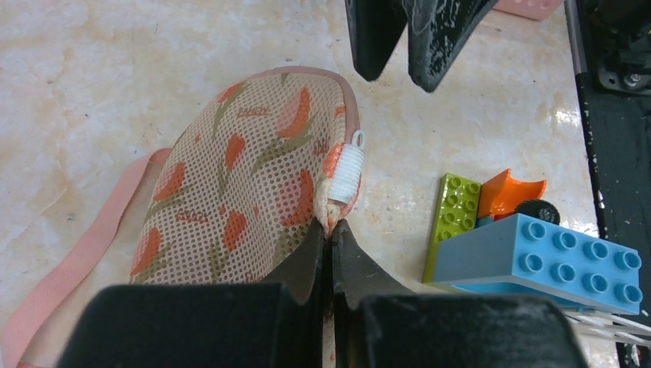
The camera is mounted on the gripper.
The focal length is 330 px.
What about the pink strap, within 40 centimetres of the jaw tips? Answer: Yes
